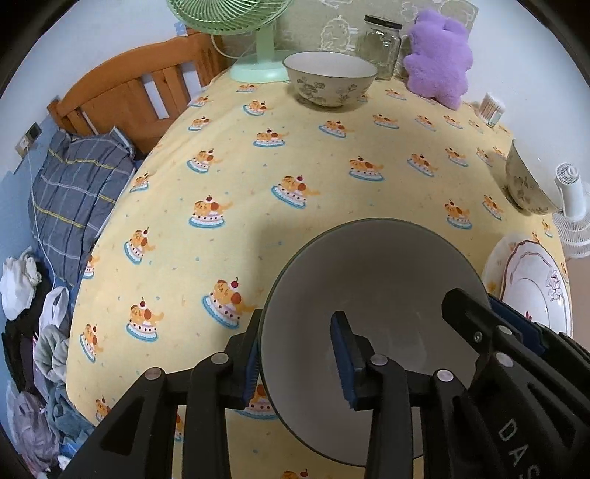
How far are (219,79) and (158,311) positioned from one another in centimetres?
42.3

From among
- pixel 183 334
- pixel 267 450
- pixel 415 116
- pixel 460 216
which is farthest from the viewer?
pixel 415 116

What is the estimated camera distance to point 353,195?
0.21m

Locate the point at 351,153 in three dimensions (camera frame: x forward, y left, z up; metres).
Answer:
(0.228, -0.061, 0.116)

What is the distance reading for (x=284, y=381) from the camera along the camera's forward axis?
8.9cm

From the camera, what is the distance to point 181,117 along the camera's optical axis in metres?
0.26

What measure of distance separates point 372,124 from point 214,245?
250 mm

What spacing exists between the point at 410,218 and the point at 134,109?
866 mm

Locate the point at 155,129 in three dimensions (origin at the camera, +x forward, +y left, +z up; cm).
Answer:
(59.0, 50.4, 45.4)

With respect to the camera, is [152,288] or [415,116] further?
[415,116]

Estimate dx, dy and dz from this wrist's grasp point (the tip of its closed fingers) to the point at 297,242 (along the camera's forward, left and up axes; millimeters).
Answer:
(56, -1, 47)

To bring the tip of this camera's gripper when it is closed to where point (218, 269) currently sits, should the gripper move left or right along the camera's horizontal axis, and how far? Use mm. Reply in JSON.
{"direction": "left", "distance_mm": 64}

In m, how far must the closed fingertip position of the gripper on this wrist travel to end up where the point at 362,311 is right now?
0.04

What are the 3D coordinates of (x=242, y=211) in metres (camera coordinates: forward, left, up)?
(0.198, 0.050, 0.041)

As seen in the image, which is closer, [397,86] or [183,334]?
[183,334]

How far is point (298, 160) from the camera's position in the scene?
22.3 cm

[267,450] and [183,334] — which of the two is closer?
[267,450]

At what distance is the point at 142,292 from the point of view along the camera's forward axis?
16.8cm

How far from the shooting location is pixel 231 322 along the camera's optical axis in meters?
0.16

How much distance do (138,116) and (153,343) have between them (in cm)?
80.4

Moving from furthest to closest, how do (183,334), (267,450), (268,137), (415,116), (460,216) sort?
(415,116) → (268,137) → (460,216) → (183,334) → (267,450)

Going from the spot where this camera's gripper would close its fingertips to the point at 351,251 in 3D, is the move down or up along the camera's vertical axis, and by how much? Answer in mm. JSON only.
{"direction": "up", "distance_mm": 38}

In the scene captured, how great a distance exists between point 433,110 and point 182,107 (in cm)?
65.6

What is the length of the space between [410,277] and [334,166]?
5.78 inches

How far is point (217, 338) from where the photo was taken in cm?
15.6

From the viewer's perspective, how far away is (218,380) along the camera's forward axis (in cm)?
6.5

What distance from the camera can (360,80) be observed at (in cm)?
19.6
